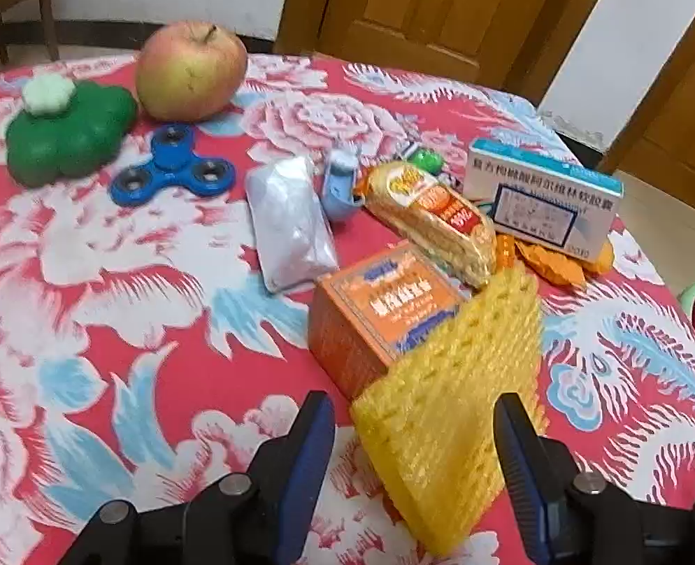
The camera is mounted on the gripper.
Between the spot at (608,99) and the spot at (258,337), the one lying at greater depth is the spot at (608,99).
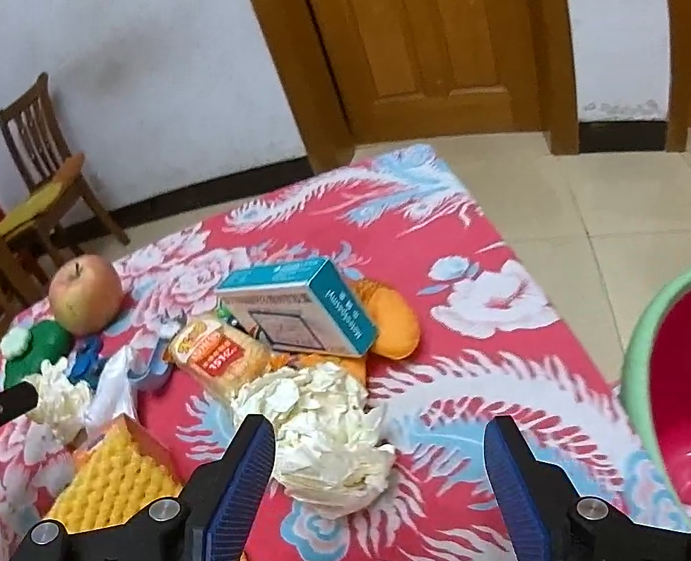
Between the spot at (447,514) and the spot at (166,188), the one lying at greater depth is the spot at (166,188).
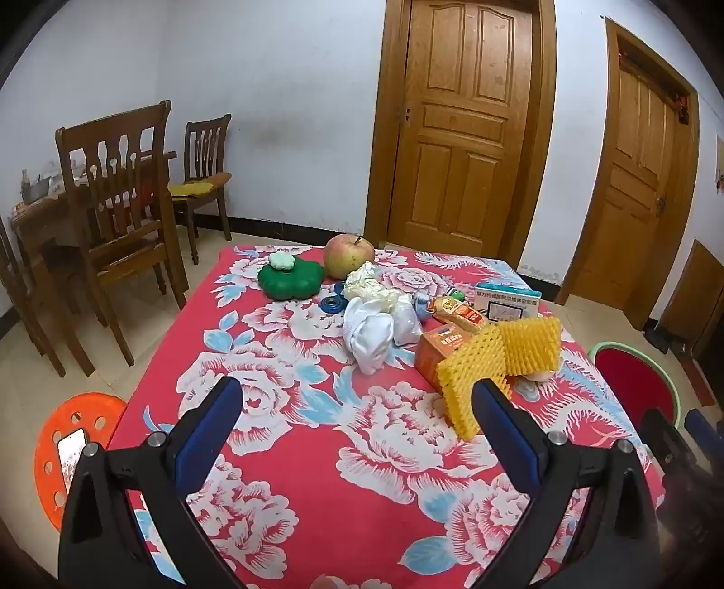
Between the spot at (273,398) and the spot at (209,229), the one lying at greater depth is the spot at (209,229).
